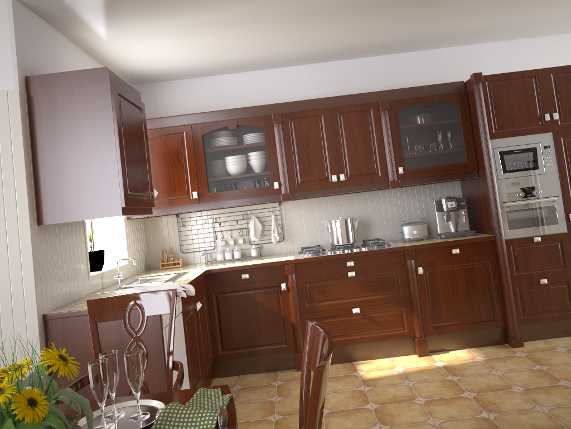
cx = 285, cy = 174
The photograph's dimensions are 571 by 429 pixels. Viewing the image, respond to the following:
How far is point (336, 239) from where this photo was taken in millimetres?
3922

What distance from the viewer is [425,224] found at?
395 cm

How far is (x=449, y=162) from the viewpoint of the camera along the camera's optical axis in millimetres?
3869

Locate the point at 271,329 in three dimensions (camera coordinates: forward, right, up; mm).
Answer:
(3677, -106, -1153)

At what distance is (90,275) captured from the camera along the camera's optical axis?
3.15m

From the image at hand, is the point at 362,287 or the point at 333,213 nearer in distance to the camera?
the point at 362,287

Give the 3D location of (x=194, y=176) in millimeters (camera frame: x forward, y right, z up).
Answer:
(3881, -718, -10)

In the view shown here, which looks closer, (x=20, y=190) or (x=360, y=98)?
(x=20, y=190)

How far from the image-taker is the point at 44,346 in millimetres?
2445

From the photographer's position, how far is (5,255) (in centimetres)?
237

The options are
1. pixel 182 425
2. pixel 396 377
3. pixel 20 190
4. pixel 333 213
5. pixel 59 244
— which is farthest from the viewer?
pixel 333 213

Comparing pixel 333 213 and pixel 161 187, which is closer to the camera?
pixel 161 187

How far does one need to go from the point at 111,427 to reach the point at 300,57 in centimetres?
349

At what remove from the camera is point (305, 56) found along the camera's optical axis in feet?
13.7

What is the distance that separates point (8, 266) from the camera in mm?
2374

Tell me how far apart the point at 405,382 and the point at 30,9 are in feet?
10.3

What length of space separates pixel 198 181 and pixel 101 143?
1.38 meters

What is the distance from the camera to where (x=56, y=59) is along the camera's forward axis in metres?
2.97

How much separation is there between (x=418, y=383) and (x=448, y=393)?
0.79ft

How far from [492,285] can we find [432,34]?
201 centimetres

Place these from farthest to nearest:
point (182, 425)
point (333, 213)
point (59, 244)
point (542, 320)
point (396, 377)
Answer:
point (333, 213) → point (542, 320) → point (396, 377) → point (59, 244) → point (182, 425)

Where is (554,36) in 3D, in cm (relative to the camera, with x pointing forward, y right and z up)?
(439, 240, 123)

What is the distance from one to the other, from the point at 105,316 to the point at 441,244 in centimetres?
258
